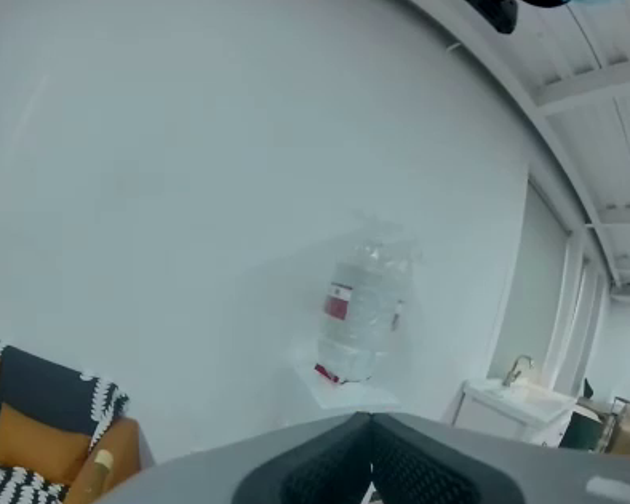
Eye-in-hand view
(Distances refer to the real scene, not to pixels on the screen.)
the spot at pixel (504, 388) ↔ the spot at pixel (247, 85) distance: 217.7 cm.
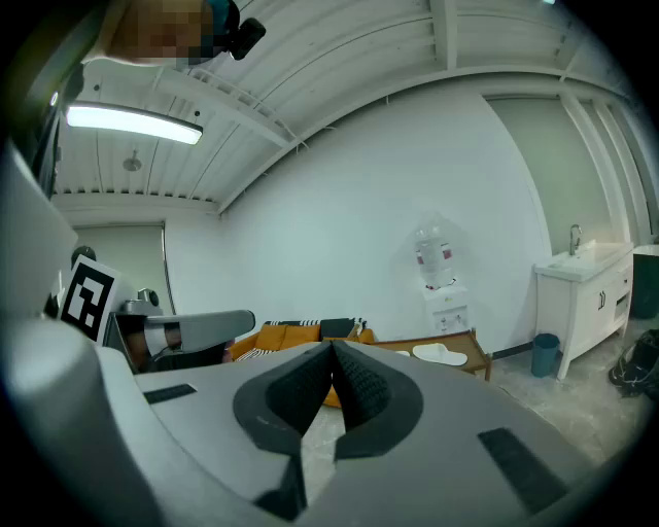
the spot at pixel (402, 197) ↔ the spot at pixel (395, 296) distance: 87.8 cm.
